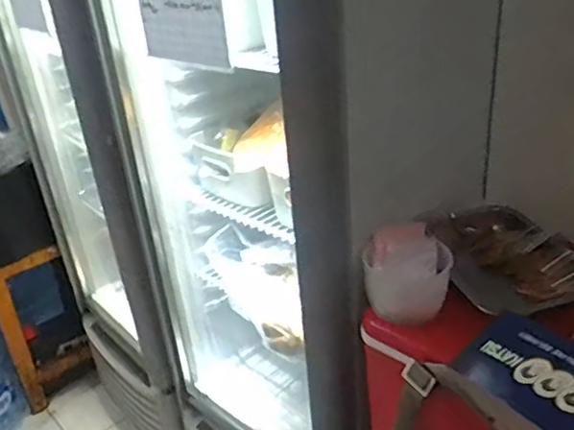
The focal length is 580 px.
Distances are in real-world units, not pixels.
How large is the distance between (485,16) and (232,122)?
524 millimetres

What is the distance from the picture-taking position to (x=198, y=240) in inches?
50.42

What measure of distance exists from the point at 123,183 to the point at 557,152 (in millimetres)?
927

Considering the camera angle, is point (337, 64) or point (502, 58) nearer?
point (337, 64)

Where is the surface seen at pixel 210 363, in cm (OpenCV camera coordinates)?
(-18.5, 35.9, 139.5)

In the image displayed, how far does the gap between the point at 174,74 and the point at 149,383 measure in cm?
88.6

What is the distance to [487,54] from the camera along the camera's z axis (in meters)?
1.117

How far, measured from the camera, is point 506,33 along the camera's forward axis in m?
1.042

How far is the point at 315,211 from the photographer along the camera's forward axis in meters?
0.812

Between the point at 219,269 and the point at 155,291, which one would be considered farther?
the point at 155,291

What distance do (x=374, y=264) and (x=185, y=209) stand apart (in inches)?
21.68

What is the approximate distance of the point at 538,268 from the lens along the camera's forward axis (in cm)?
84.8

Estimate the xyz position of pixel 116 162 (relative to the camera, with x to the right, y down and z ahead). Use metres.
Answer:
(-0.353, -0.109, 1.194)

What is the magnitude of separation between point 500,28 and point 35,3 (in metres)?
0.936

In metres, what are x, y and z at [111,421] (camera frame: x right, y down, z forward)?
(-0.548, 0.647, 1.801)

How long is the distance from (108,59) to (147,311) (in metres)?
0.610

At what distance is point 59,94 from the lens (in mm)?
1553

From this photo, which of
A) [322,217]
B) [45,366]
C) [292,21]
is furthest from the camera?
[45,366]

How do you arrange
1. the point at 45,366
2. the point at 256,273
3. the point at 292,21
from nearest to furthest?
the point at 292,21 < the point at 256,273 < the point at 45,366

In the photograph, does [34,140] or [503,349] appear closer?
[503,349]

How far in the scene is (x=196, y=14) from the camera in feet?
2.710

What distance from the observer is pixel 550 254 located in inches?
33.38

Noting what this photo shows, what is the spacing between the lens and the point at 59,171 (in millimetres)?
1634
